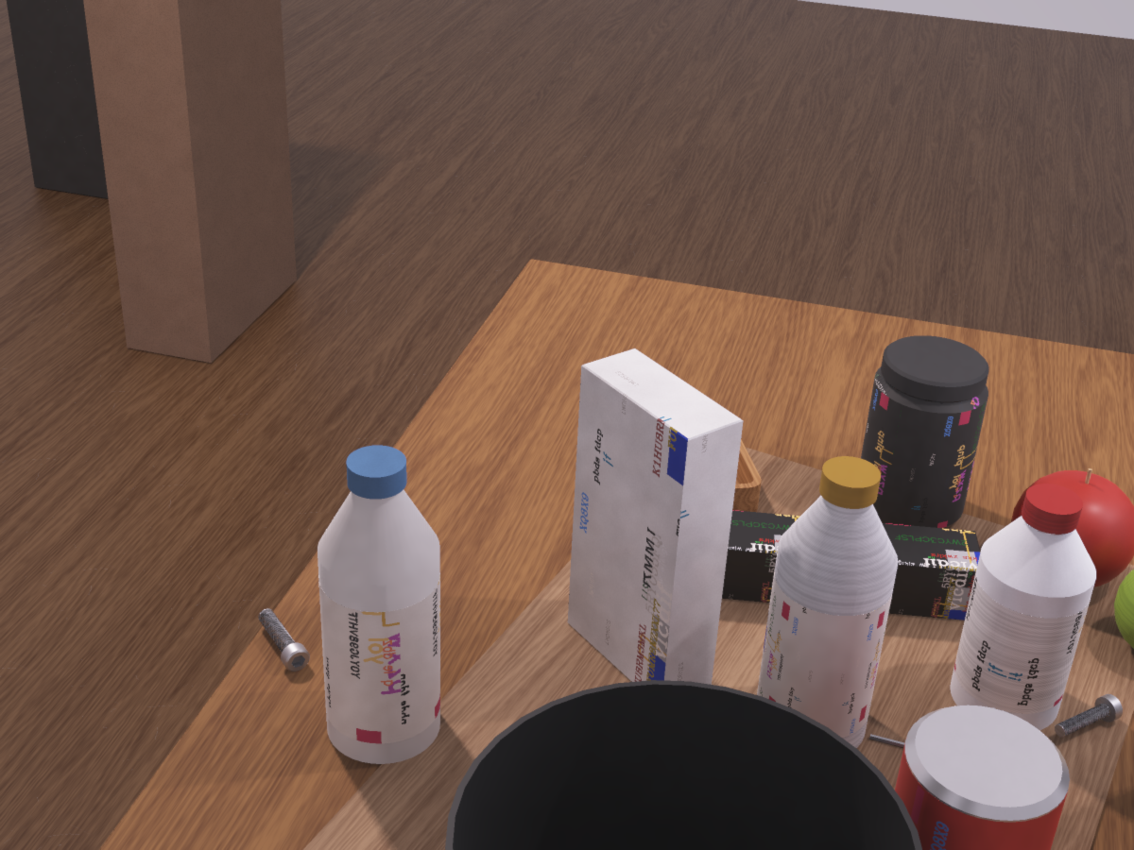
Q: What's nearer the camera in this picture, the spot at column 575, row 99 or the jar at column 925, row 429?
A: the jar at column 925, row 429
Q: does the bolt at column 1101, row 711 sit further than 80in away from the lens
(yes/no)
A: no
Q: is the bottle at column 1026, row 610 further away than 50in from cam
(yes/no)
A: no
Q: Give me the range from the camera to the spot at column 807, row 375. Roughly is fine.
A: 48in
Q: Looking at this photo, what's the depth of the spot at column 395, row 550? Roughly is fine.
A: 30in
Q: Determine whether the spot at column 785, row 631 or the spot at column 587, row 129 is closer to the camera.
A: the spot at column 785, row 631
Q: In this picture, how far from the camera is the spot at column 431, row 601? Roughly is fine.
A: 31in
Q: How far does the camera sit from the spot at column 442, row 688? Roughly is fine.
A: 34in
